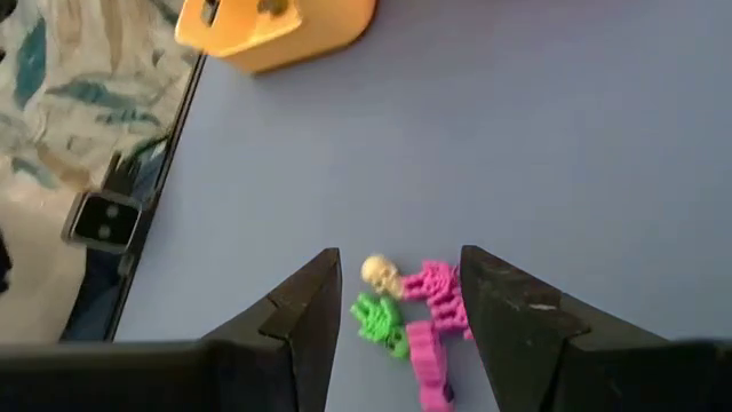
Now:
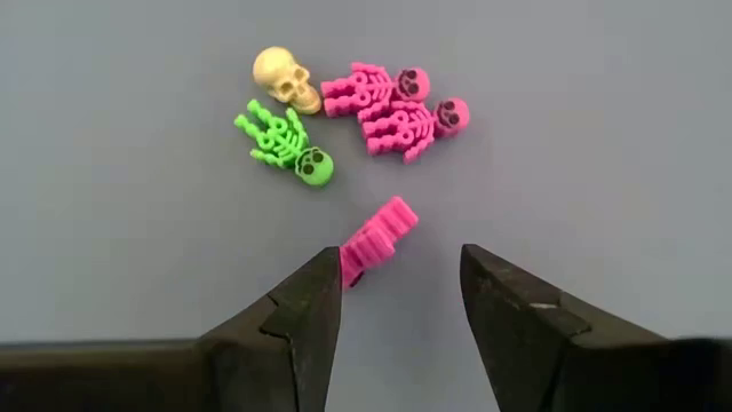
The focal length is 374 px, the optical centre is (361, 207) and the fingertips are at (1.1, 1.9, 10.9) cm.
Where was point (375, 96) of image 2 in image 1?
[438, 286]
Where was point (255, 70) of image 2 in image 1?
[362, 272]
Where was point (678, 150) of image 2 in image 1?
out of view
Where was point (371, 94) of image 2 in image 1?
[434, 285]
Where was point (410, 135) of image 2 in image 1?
[465, 318]
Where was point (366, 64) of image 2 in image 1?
[431, 261]
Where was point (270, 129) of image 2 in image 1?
[370, 314]
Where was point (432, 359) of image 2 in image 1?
out of view
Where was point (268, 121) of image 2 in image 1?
[369, 308]
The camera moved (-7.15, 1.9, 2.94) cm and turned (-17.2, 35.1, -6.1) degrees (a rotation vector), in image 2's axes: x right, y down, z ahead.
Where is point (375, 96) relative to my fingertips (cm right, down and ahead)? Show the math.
Same point in image 1: (438, 286)
Lens distortion: small
Without the rotation = (438, 286) rotated by (17.2, -35.1, 6.1) degrees = (195, 165)
Shift in x = 195 - 375 = -180 px
Pixels from centre = 195 - 361 = -166 px
Depth = (focal length * move right - pixels from centre * move ahead) / shift = (374 * (-7.15) - (-166) * 2.94) / (-180) = (-2674.1 - (-488.04)) / (-180) = -2186.06 / (-180) = 12.1 cm
Right of the camera = (x - centre x) * depth / focal length = (375 - 361) * 12.1 / 374 = 0.5 cm
Down from the camera = (y - centre y) * depth / focal length = (96 - 207) * 12.1 / 374 = -3.6 cm
From the fingertips = (right, down, depth) - fingertips = (0.5, -3.6, 12.1) - (1.1, 1.9, 10.9) = (-0.6, -5.5, 1.2) cm
Would closing now pinch that exact spot? no
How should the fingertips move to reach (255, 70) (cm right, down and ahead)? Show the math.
Same point in image 1: (362, 272)
Lens distortion: small
Without the rotation = (362, 272) rotated by (17.2, -35.1, 6.1) degrees = (97, 142)
Shift in x = 97 - 255 = -158 px
Pixels from centre = 97 - 361 = -264 px
Depth = (focal length * move right - pixels from centre * move ahead) / shift = (374 * (-7.15) - (-264) * 2.94) / (-158) = (-2674.1 - (-776.16)) / (-158) = -1897.94 / (-158) = 12.0 cm
Right of the camera = (x - centre x) * depth / focal length = (255 - 361) * 12.0 / 374 = -3.4 cm
Down from the camera = (y - centre y) * depth / focal length = (70 - 207) * 12.0 / 374 = -4.4 cm
From the fingertips = (right, down, depth) - fingertips = (-3.4, -4.4, 12.0) - (1.1, 1.9, 10.9) = (-4.5, -6.3, 1.1) cm
Would closing now pinch that exact spot? no
